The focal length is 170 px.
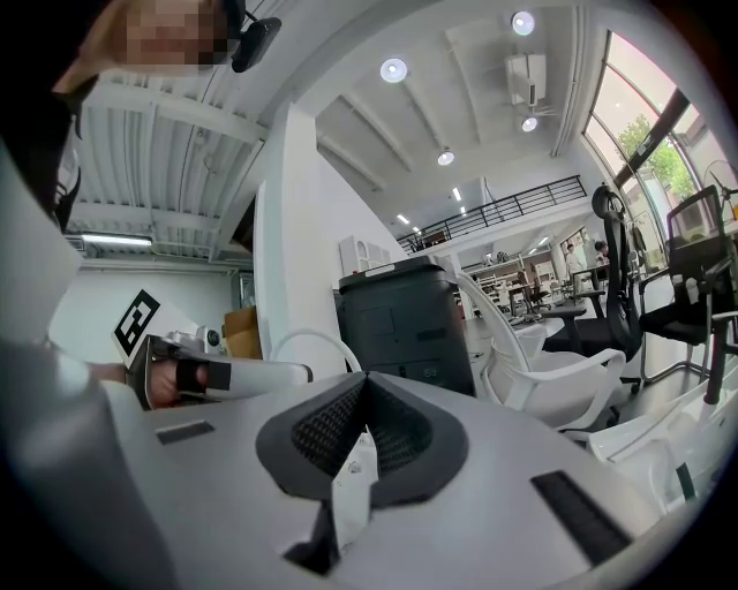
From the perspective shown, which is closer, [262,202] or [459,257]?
[262,202]

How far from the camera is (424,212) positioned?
18.628 feet

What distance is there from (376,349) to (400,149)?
572.7 centimetres

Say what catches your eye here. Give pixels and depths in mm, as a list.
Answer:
- black cabinet (404, 323): 698 mm

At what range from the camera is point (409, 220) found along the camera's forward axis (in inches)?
236.87

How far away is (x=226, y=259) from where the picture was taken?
9.595 ft

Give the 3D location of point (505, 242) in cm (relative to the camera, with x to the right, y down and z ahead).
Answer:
(401.2, -141.9, 432.5)

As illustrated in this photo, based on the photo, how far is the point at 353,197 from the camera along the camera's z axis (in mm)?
2941

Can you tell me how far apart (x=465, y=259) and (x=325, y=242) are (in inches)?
224.01

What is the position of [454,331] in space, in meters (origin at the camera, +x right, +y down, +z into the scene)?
(0.344, 0.166, 0.659)

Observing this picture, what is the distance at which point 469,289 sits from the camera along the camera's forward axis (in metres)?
0.456

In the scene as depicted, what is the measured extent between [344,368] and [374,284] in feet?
1.324

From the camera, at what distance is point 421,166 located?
471.8 cm

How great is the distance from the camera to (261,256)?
1.445 m

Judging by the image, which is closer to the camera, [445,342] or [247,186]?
[445,342]

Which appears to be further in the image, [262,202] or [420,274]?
[262,202]

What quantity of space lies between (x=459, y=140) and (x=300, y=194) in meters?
5.645

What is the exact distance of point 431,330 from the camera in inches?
26.14
